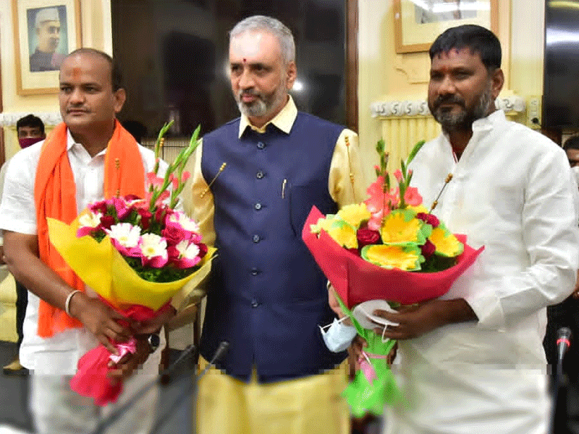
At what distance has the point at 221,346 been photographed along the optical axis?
3.68 ft

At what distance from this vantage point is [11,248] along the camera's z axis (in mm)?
1724

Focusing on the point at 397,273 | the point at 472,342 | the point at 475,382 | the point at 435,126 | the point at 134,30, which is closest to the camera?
the point at 475,382

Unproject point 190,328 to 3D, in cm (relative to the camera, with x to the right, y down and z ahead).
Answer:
(-72, 82, 465)

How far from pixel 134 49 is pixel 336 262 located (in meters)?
4.28

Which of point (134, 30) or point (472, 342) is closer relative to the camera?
point (472, 342)

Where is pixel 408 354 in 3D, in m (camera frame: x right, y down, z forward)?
(0.30, 0.34, 1.58)

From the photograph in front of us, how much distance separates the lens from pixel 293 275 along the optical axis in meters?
1.69

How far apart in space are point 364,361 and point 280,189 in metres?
0.53

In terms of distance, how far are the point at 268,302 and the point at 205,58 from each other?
137 inches

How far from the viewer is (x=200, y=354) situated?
1782 millimetres

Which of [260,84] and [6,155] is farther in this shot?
[6,155]

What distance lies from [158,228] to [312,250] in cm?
35

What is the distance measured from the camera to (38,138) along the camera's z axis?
432cm

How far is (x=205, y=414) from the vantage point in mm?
946

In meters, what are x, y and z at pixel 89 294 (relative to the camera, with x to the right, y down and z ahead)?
(-0.51, 0.20, 1.64)

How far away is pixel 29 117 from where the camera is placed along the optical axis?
450cm

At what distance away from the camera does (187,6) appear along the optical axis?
193 inches

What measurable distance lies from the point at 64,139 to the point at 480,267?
1.18 m

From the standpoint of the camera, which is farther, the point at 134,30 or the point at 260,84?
the point at 134,30

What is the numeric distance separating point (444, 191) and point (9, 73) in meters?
5.03

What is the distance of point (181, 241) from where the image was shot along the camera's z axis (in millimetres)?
1433

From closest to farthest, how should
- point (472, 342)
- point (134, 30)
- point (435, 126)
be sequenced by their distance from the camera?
point (472, 342) → point (435, 126) → point (134, 30)
